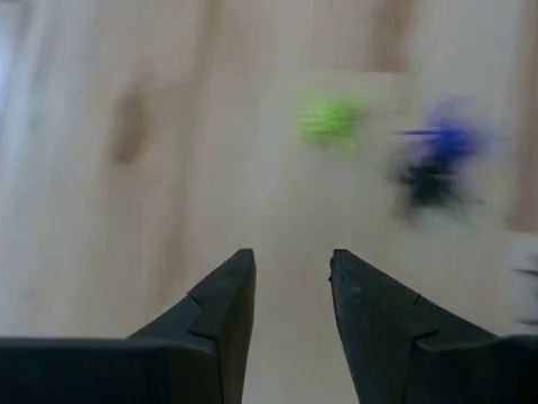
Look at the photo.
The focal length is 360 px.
Relative to the black spider at (427, 184), is the camera's pointing error a leftward one?
yes
From the wrist camera's view, on which side of the gripper, left or right, could another object sit without sharing the purple spider at (450, 137)'s side?
left
If someone said the green spider at (330, 119) is to the right of the purple spider at (450, 137) in this photo, would they be right?
no
Starting at the middle of the photo, does the path to the black spider at (427, 184) head towards or away from the right border?
towards
